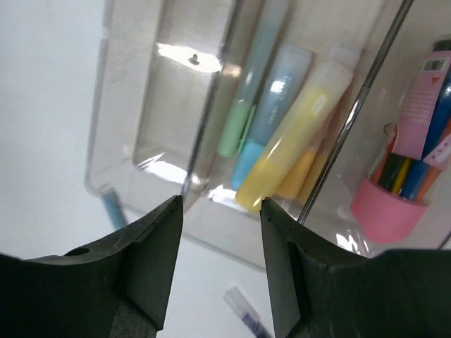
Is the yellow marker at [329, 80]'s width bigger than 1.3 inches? Nope.
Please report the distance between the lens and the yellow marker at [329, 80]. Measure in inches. Maybe 6.8 inches.
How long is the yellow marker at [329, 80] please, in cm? Approximately 11.5 centimetres.
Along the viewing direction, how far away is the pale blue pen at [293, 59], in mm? It's about 189 millimetres away.
